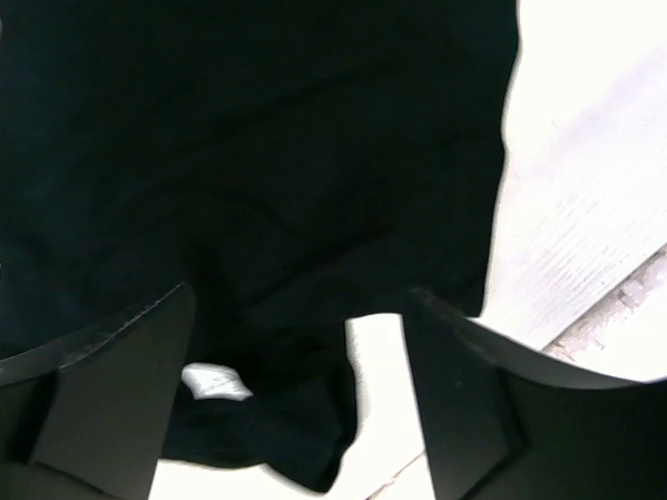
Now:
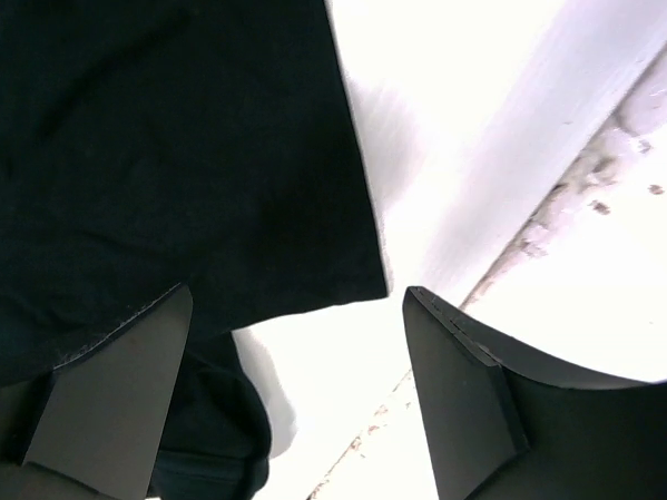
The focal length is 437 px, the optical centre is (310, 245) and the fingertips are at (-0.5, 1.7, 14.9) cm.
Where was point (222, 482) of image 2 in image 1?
[314, 459]
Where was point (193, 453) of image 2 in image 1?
[296, 428]
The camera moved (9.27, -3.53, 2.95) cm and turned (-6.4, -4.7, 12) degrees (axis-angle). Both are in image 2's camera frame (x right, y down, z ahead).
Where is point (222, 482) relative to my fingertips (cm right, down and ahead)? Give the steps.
Match in image 1: (314, 459)
Lens distortion: small
Corrected for the turn = (314, 459) rotated by (6.4, 4.7, -12) degrees = (387, 394)
Parallax in x = 387 − 222 = 165 px
Pixels from centre = 387 − 310 = 77 px
Depth = (focal length × move right − pixels from centre × move ahead) / parallax = (437 × 9.27 − 77 × 2.95) / 165 = (4050.99 − 227.15) / 165 = 3823.84 / 165 = 23.2 cm
Right of the camera ≈ -4.8 cm
Down from the camera ≈ 12.8 cm
Offset = (right, down, depth) − fingertips = (-4.8, 12.8, 23.2) − (-0.5, 1.7, 14.9) = (-4.3, 11.1, 8.3) cm
Between the fingers? no
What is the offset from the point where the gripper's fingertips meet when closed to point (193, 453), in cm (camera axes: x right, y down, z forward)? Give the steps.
Match in image 1: (296, 428)
Lens distortion: small
Corrected for the turn = (296, 428) rotated by (6.4, 4.7, -12) degrees = (364, 369)
Parallax in x = 364 − 193 = 171 px
Pixels from centre = 364 − 310 = 54 px
Depth = (focal length × move right − pixels from centre × move ahead) / parallax = (437 × 9.27 − 54 × 2.95) / 171 = (4050.99 − 159.3) / 171 = 3891.69 / 171 = 22.8 cm
Right of the camera ≈ -6.2 cm
Down from the camera ≈ 11.0 cm
Offset = (right, down, depth) − fingertips = (-6.2, 11.0, 22.8) − (-0.5, 1.7, 14.9) = (-5.7, 9.3, 7.9) cm
Between the fingers? no
